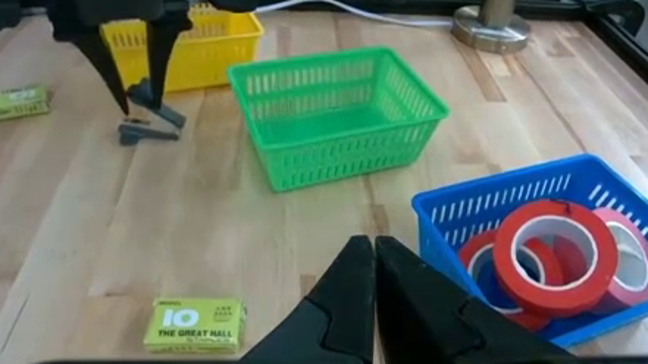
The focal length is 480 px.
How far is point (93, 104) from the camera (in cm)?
43.5
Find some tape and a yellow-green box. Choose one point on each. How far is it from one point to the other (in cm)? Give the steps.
Tape: at (542, 219), depth ≈ 26.5 cm
Yellow-green box: at (197, 325), depth ≈ 27.1 cm
Offset across the image ≈ 20.2 cm
Depth offset = 27.1 − 26.5 = 0.6 cm
Total distance = √(offset across the image² + depth offset²) = √(20.2² + 0.6²) = 20.2 cm
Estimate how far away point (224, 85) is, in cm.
47.4
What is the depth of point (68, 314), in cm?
28.3
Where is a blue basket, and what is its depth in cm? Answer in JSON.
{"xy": [462, 210], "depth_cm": 31.9}
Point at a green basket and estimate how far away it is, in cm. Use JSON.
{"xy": [344, 112], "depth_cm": 45.4}
